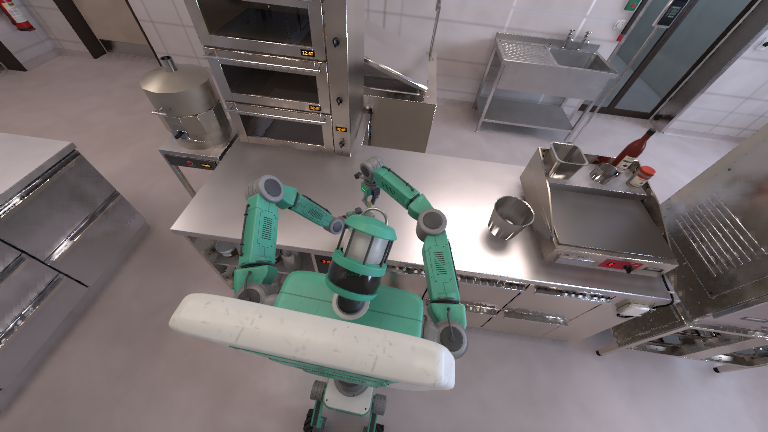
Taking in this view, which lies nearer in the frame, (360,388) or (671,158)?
(360,388)

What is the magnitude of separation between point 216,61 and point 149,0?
3.403 metres

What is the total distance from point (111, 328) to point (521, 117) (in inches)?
174.50

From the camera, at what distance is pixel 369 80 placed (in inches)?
101.51

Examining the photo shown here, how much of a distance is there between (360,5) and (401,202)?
44.33 inches

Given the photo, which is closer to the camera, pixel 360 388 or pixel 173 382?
pixel 360 388

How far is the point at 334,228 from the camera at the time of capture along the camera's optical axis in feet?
3.858

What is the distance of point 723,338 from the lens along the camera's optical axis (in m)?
1.574

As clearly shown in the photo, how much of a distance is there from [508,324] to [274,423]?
5.069 ft

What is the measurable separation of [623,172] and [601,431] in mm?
1573

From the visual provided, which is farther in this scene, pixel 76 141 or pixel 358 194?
pixel 76 141

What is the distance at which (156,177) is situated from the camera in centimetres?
270.0

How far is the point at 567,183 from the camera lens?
1.455 metres

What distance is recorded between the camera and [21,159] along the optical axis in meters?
1.545

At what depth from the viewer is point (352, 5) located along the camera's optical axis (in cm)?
124.7

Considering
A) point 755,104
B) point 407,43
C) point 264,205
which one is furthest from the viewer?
point 755,104

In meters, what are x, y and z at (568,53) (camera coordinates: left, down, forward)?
(-2.146, -1.890, 3.200)

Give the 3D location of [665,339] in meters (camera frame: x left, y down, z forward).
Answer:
(-1.867, 0.819, 1.825)

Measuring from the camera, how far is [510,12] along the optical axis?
3.051 meters

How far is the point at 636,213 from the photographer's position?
1411 millimetres

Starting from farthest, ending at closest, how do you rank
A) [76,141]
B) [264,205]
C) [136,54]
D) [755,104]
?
[136,54]
[755,104]
[76,141]
[264,205]

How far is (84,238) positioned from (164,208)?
703 millimetres

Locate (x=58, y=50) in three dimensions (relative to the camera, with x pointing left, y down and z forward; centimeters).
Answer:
(473.3, -240.6, 400.1)
